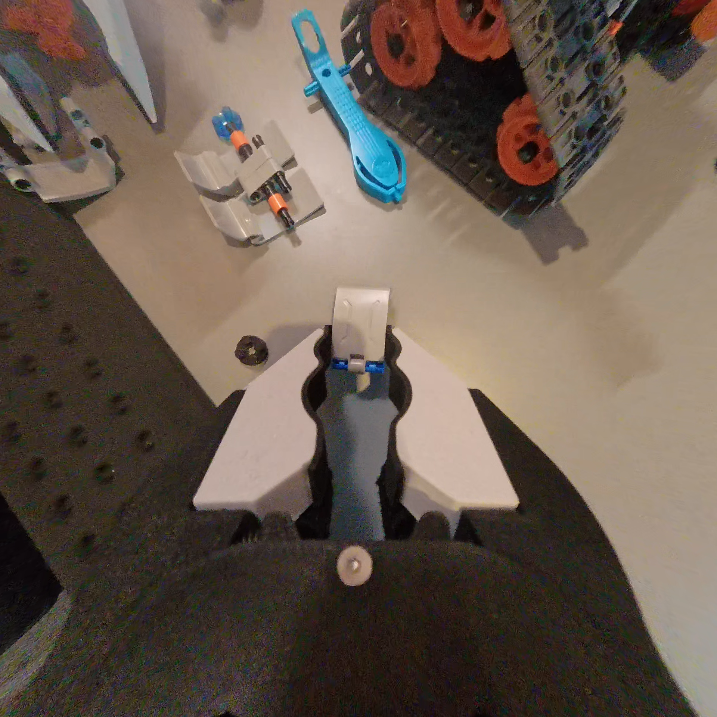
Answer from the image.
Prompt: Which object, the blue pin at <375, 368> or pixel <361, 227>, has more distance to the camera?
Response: Farther: pixel <361, 227>

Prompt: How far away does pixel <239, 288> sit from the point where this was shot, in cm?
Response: About 16.2 centimeters.

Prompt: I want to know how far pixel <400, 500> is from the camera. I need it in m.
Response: Roughly 0.077 meters from the viewpoint.

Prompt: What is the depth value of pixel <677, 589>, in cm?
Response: Looks like 14.0 centimeters.

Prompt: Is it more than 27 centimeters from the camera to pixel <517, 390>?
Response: No

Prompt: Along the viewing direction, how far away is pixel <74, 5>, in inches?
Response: Close to 6.9 inches.

